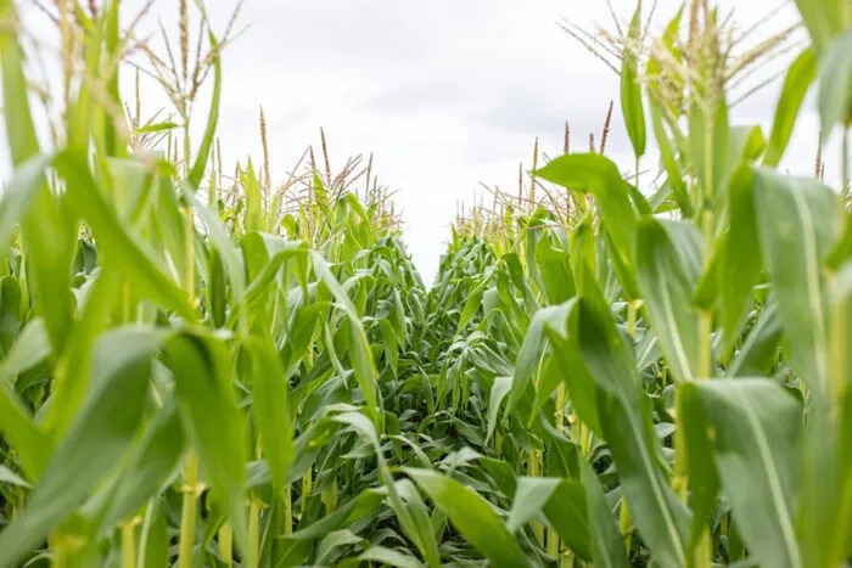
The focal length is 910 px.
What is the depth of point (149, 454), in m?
1.65
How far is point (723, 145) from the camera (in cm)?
183.1
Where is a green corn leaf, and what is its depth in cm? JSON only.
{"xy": [799, 264], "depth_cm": 155.8}
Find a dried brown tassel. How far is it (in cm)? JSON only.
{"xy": [265, 156], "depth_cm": 289.2}
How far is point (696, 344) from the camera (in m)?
1.87
